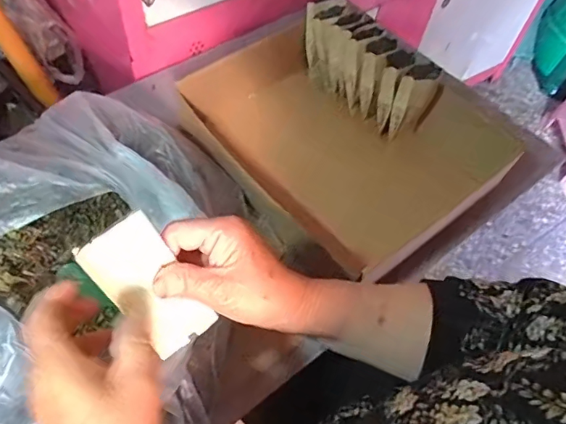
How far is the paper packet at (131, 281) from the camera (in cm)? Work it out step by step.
Endpoints: (106, 230), (188, 344)
Physical span ~ 9.7 cm
Apparent span = sqrt((188 - 106)**2 + (344 - 230)**2) = 140 px
Focal length ~ 480 px
Distance = focal length * physical span / apparent span = 480 * 9.7 / 140 = 33.3 cm
